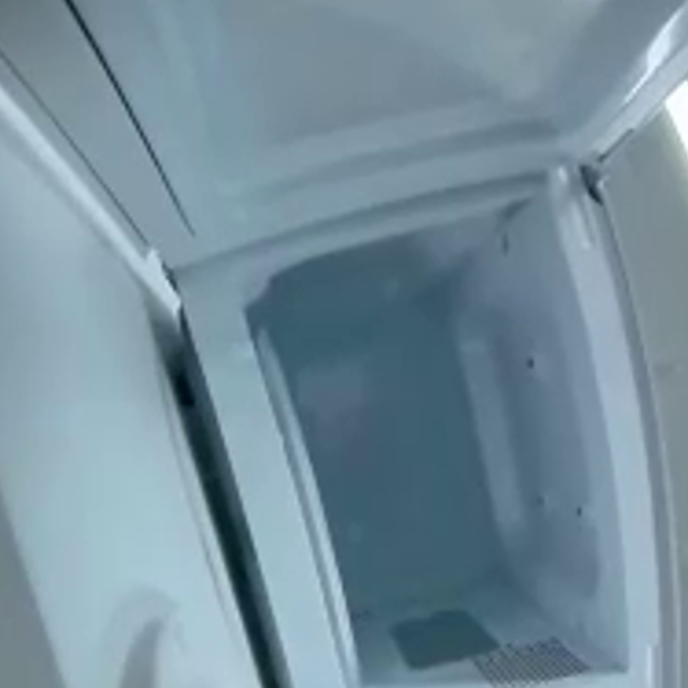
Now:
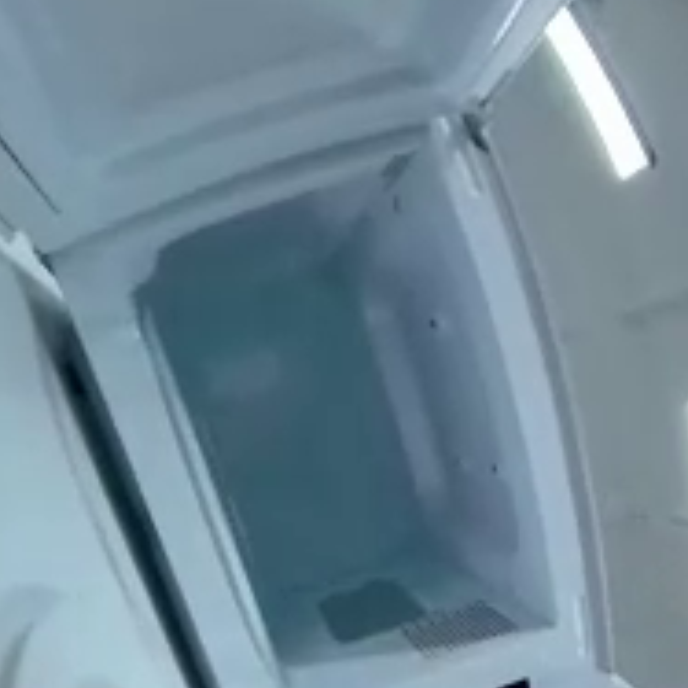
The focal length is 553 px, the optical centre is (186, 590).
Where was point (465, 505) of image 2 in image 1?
[545, 543]
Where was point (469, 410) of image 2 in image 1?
[558, 450]
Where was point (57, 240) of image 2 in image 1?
[184, 258]
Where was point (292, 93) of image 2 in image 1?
[425, 136]
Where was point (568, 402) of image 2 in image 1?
[660, 453]
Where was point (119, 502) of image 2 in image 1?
[217, 512]
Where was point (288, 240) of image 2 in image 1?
[392, 268]
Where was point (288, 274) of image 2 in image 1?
[387, 299]
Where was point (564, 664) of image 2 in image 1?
out of view
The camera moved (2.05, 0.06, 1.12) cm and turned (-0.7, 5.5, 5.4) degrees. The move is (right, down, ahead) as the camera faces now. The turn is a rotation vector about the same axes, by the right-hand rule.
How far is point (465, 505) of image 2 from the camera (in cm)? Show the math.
In image 1: (545, 543)
Lens distortion: too large to triangulate
Estimated depth ≈ 42.6 cm
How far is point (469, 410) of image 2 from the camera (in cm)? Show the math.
In image 1: (558, 450)
Lens distortion: too large to triangulate
Estimated depth ≈ 36.7 cm
